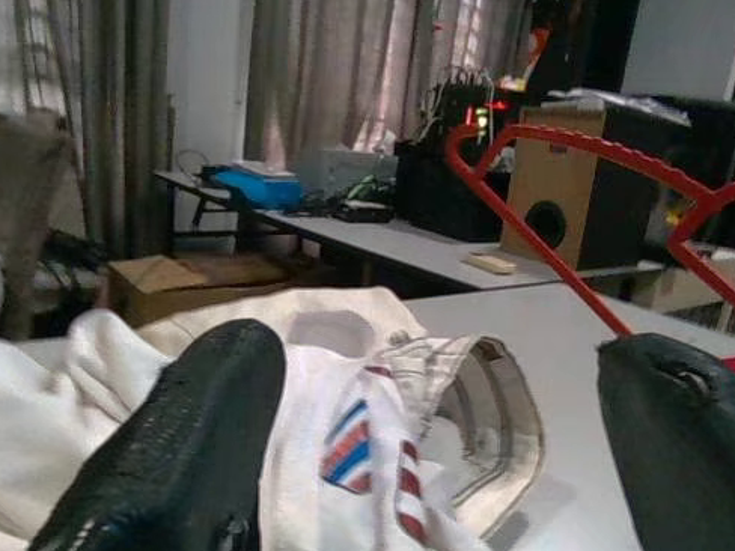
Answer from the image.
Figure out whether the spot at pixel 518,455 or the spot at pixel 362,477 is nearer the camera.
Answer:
The closer one is the spot at pixel 362,477.
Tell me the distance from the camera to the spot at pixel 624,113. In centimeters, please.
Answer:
120.7 centimetres, roughly.
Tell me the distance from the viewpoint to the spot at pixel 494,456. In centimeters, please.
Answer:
Approximately 43.9 centimetres.
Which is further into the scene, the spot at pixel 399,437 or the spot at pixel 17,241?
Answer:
The spot at pixel 17,241 is farther.
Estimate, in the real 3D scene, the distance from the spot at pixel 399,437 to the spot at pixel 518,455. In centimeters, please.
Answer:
About 20.5 centimetres, straight-line.
